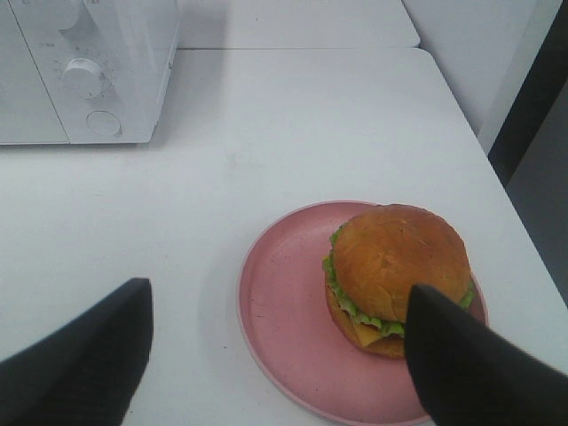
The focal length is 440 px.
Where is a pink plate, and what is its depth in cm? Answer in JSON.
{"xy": [351, 386], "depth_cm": 34.3}
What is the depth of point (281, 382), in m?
0.34
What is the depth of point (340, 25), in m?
0.76
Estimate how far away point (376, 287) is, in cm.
31.4
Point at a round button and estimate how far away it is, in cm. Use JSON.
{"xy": [103, 123], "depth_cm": 49.7}
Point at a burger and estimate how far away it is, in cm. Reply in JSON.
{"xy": [393, 248], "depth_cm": 31.8}
